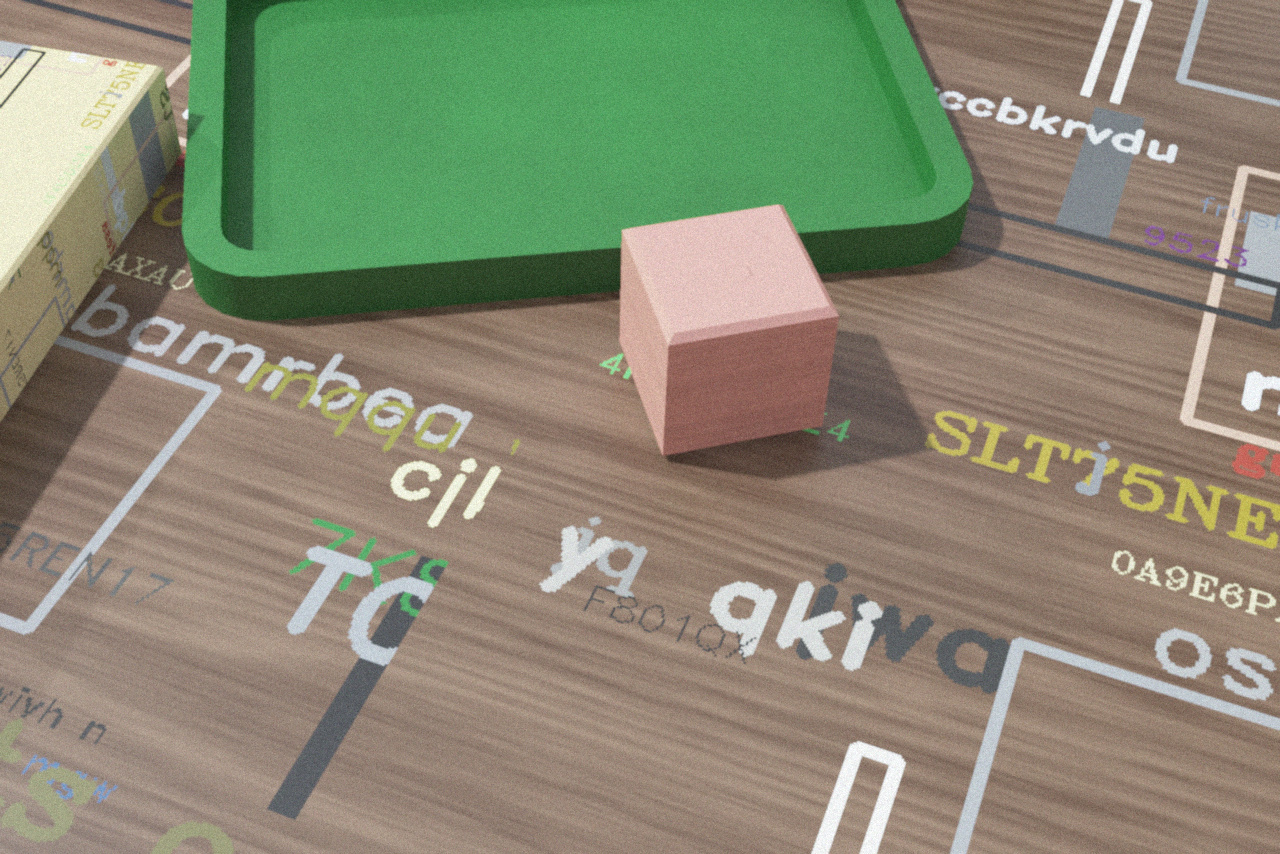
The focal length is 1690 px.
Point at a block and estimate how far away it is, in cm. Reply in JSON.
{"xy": [725, 328], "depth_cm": 27.6}
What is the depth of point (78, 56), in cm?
33.4
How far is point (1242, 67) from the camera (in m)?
0.379
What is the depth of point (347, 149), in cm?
34.7
